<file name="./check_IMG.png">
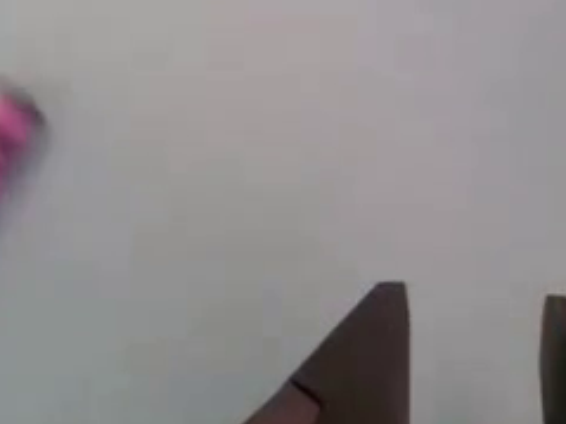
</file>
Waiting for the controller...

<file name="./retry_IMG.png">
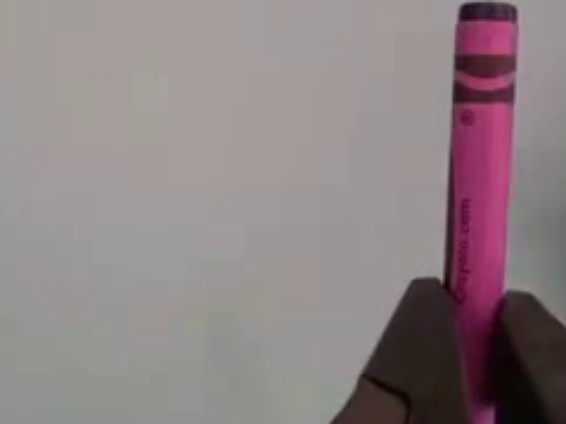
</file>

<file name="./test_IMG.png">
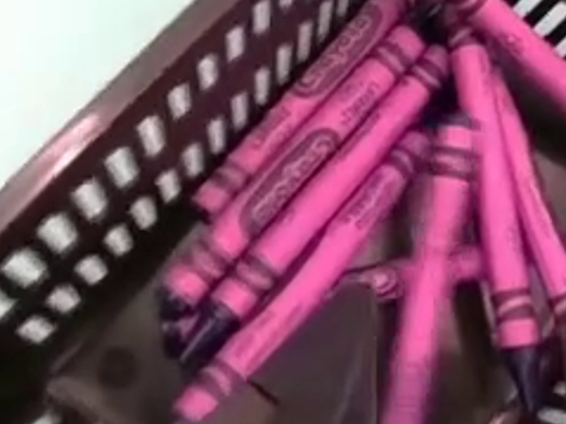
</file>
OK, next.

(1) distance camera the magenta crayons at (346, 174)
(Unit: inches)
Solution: 6.2 inches.
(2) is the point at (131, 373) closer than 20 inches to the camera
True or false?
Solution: True.
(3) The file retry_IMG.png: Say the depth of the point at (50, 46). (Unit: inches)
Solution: 7.4 inches.
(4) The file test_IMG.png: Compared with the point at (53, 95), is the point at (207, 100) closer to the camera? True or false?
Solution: True.
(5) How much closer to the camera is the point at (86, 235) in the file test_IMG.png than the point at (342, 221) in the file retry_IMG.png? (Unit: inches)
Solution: 2.8 inches.
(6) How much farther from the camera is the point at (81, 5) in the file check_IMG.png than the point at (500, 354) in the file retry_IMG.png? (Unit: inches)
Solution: 2.6 inches.
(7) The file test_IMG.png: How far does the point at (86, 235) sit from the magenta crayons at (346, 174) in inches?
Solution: 2.1 inches.
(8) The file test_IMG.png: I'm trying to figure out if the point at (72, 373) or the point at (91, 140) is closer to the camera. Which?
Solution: The point at (91, 140).
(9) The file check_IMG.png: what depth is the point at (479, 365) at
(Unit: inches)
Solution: 5.7 inches.
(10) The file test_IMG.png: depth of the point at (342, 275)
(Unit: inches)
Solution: 6.4 inches.
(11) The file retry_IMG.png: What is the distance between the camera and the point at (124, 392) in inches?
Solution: 7.1 inches.
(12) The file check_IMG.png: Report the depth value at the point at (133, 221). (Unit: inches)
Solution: 5.7 inches.
